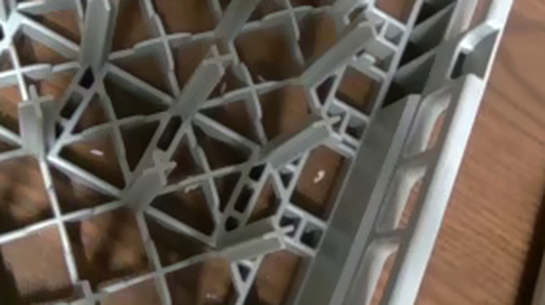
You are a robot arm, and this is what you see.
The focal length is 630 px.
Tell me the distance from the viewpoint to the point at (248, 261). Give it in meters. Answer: approximately 0.323 meters
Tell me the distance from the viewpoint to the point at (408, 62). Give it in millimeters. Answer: approximately 372 millimeters
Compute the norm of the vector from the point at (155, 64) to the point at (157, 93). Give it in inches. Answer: approximately 0.8 inches
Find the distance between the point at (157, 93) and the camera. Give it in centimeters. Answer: approximately 32.4 centimeters
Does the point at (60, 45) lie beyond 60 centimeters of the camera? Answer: no
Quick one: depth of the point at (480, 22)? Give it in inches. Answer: approximately 12.1 inches
